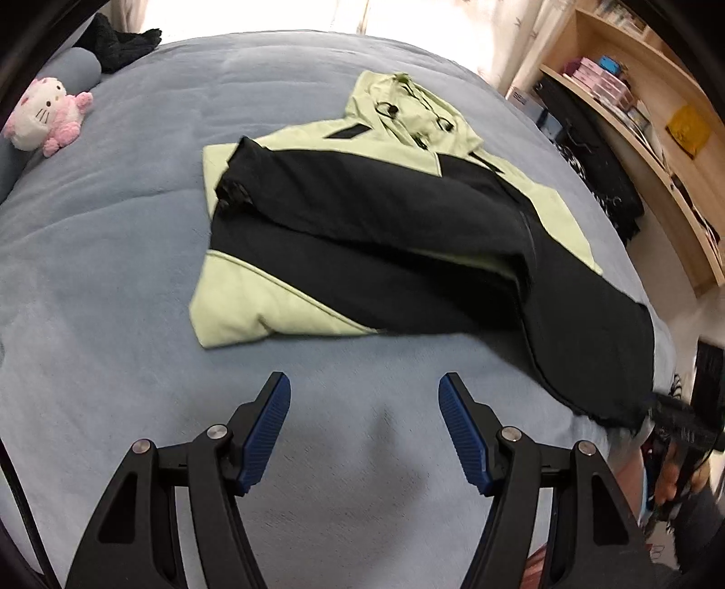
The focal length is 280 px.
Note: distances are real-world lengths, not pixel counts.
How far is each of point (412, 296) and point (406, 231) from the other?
45mm

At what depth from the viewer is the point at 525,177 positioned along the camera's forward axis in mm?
411

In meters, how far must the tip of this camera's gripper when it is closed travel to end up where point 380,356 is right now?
0.06

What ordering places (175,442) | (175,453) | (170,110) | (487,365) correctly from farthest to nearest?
(170,110) > (487,365) > (175,442) > (175,453)

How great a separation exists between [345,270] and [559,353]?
199 millimetres

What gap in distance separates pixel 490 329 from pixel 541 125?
1.32 metres

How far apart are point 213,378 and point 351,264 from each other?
117 mm

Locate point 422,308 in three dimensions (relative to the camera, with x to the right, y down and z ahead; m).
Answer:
(0.043, 0.001, 0.192)

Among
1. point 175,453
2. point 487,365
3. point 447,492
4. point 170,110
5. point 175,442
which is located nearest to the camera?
point 175,453

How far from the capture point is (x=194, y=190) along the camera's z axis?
22.0 cm

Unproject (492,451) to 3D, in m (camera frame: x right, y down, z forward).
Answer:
(0.037, 0.041, 0.065)

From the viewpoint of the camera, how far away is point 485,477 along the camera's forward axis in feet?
0.19

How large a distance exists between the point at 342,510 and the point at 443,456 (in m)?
0.08

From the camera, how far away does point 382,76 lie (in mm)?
408

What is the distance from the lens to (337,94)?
0.38m

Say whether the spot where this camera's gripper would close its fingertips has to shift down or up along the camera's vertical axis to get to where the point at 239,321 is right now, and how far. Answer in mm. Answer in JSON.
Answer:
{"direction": "up", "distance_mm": 26}

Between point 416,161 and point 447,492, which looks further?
point 416,161

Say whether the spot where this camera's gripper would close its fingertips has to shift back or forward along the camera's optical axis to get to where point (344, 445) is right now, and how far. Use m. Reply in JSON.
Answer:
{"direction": "forward", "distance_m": 0.025}

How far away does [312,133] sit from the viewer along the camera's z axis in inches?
11.35

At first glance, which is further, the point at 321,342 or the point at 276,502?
the point at 321,342

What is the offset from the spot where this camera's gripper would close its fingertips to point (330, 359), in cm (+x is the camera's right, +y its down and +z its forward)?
(-2.0, 0.0, 4.9)

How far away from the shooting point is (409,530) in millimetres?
135

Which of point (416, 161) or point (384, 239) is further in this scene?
point (416, 161)

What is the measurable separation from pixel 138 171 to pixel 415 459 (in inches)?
15.59

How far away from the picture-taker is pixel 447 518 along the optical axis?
0.14 m

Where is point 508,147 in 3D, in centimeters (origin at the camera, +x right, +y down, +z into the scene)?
(31.5, -34.0, 46.4)

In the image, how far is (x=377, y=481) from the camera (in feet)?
0.49
